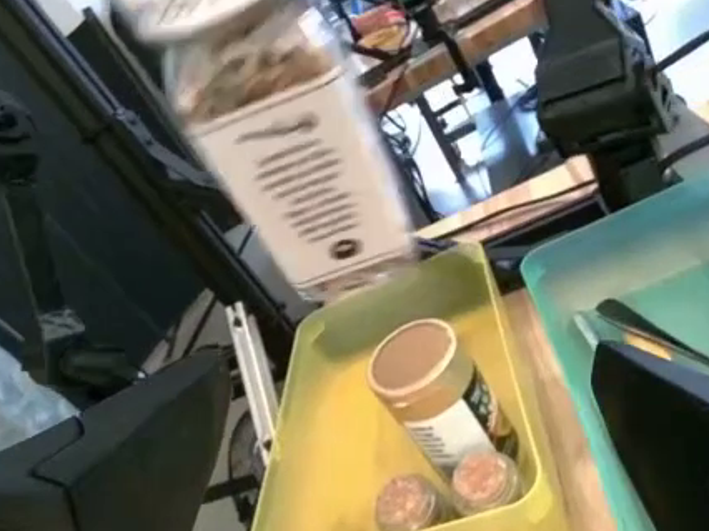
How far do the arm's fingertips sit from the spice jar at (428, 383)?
Estimated at 18.8 cm.
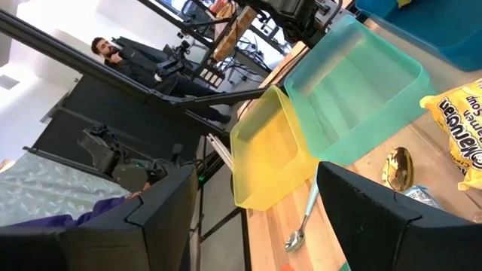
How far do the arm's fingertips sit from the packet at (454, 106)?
Estimated at 28.0 cm.
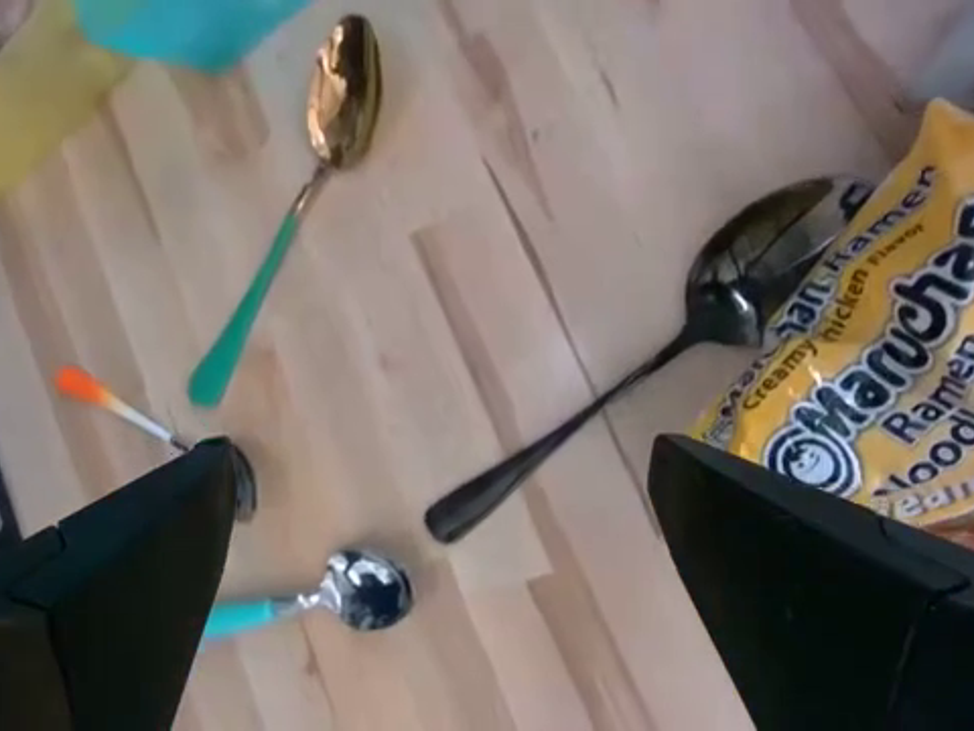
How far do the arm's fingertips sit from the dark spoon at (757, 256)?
Estimated at 16.3 cm.
